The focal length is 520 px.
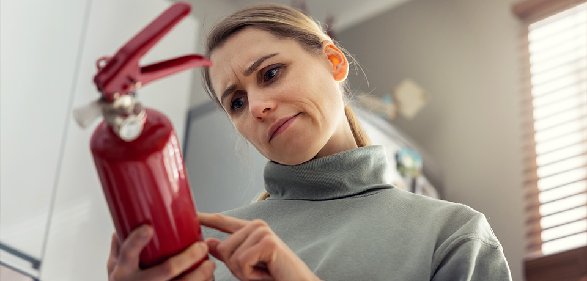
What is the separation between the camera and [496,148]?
2.47 meters

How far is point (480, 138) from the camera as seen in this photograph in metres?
2.55

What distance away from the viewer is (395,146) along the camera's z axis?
218 centimetres

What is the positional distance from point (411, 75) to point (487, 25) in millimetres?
453

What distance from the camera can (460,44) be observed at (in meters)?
2.71

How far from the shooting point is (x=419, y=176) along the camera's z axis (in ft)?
7.48

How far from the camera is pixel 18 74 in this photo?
4.60ft

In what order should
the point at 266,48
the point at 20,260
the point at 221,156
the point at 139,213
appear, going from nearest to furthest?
the point at 139,213 → the point at 266,48 → the point at 20,260 → the point at 221,156

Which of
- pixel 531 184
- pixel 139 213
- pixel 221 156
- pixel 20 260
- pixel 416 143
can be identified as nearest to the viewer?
pixel 139 213

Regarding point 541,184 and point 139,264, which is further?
point 541,184

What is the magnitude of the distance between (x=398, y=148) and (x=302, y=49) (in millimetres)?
1325

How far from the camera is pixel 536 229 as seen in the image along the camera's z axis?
217 cm

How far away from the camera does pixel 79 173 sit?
1.53 metres

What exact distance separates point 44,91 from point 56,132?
0.12 meters

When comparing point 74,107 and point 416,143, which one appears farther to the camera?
point 416,143

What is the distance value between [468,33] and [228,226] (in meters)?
2.39

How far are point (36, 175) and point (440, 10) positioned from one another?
2.20 m

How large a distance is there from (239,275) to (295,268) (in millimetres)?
66

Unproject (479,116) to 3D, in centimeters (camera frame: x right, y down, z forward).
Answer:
(93, -12, 258)

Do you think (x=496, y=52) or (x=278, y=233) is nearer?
(x=278, y=233)

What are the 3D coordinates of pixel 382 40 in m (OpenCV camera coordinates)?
(0.51, -0.58, 2.96)

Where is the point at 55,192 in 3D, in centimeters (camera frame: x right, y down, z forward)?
(-67, 15, 145)

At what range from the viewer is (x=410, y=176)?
2219 millimetres
